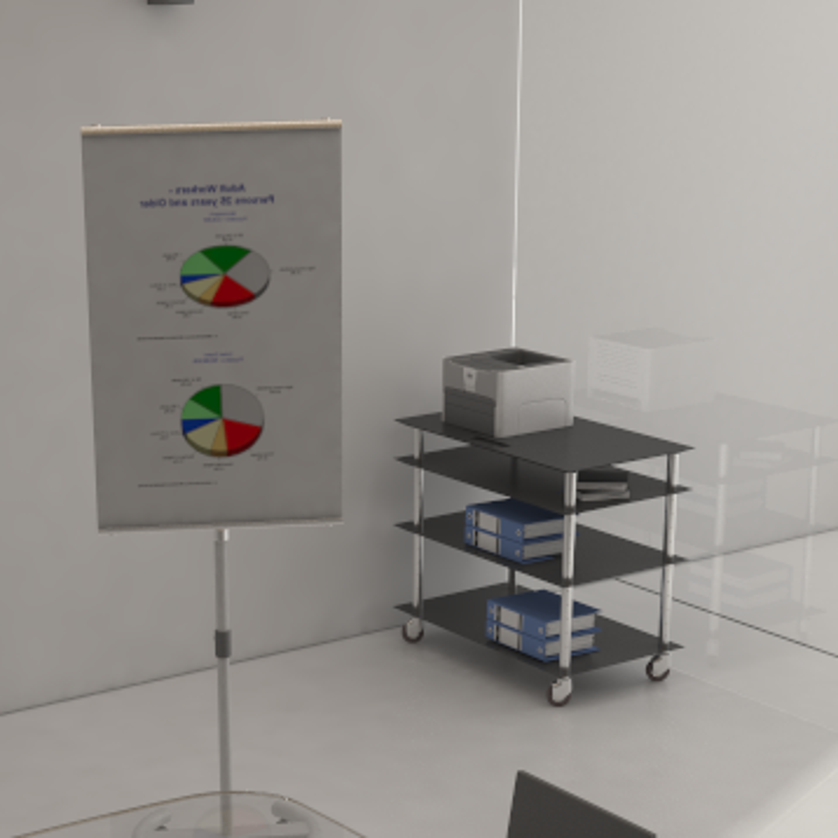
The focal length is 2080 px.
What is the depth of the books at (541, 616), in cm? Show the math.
Edge pixels: (486, 613), (596, 613)
True span ≈ 39.1 cm
Span in pixels = 596 - 486 = 110 px
Distance = focal length · true span / span in pixels = 2080 · 39.1 / 110 = 739.3 cm
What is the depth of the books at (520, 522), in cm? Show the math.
Edge pixels: (465, 510), (561, 533)
True span ≈ 35.2 cm
Span in pixels = √((561 - 465)² + (533 - 510)²) = 99 px
Distance = focal length · true span / span in pixels = 2080 · 35.2 / 99 = 739.6 cm
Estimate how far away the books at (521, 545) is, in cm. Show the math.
Edge pixels: (467, 542), (563, 548)
True span ≈ 34.6 cm
Span in pixels = √((563 - 467)² + (548 - 542)²) = 96 px
Distance = focal length · true span / span in pixels = 2080 · 34.6 / 96 = 749.7 cm
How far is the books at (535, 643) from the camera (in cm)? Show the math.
Edge pixels: (488, 639), (595, 643)
True span ≈ 38.0 cm
Span in pixels = √((595 - 488)² + (643 - 639)²) = 107 px
Distance = focal length · true span / span in pixels = 2080 · 38.0 / 107 = 738.7 cm
